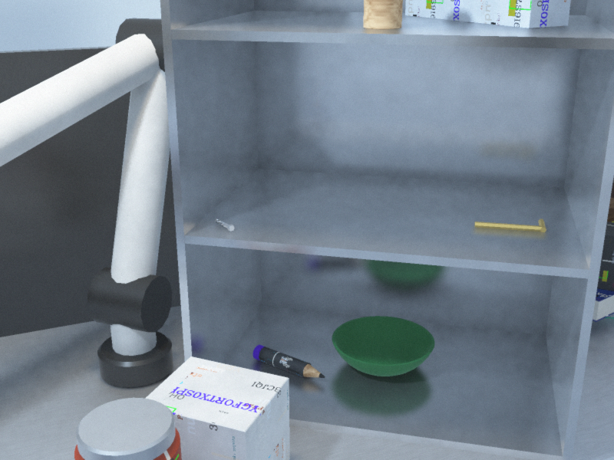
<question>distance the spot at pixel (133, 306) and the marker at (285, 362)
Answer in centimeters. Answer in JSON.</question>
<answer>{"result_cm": 18.9}</answer>
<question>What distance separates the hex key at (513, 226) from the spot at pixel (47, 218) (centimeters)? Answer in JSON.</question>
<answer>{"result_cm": 70.7}</answer>
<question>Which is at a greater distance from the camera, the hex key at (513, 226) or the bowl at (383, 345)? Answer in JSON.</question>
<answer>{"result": "bowl"}</answer>
